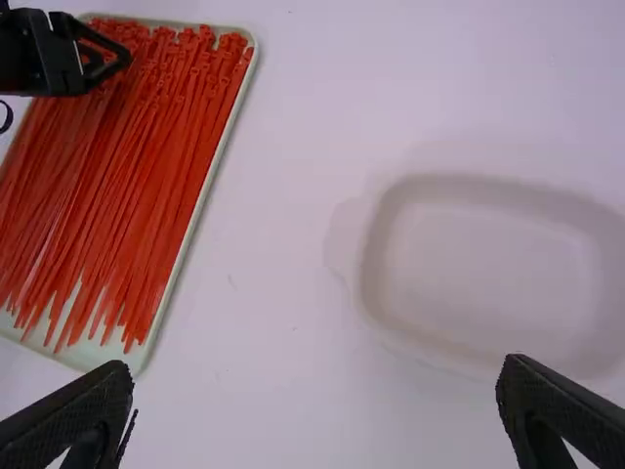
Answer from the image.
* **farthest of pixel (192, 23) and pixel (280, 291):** Pixel (192, 23)
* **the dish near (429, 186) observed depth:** 30.3 centimetres
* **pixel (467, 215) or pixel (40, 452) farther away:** Pixel (467, 215)
